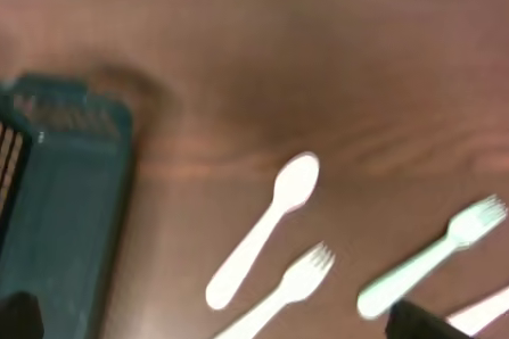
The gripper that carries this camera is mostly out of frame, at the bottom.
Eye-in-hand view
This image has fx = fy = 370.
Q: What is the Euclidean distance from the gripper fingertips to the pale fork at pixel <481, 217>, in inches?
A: About 14.0 in.
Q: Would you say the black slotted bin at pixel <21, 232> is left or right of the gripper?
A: Left.
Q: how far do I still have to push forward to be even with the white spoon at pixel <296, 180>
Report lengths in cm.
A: About 24.8 cm.
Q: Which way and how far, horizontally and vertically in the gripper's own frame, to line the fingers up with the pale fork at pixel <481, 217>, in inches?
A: 9.9 in right / 3.8 in down.
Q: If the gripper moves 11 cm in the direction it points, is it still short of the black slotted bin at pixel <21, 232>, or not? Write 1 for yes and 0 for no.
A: 1
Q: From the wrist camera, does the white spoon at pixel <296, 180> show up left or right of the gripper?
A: Right.
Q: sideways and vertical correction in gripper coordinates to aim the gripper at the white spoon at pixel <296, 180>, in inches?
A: 3.1 in right / 2.6 in down.
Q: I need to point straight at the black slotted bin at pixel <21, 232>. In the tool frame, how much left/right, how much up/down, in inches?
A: 7.0 in left / 4.2 in down.
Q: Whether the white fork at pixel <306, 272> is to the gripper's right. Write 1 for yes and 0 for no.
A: 1
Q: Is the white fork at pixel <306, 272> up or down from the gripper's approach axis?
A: Down.
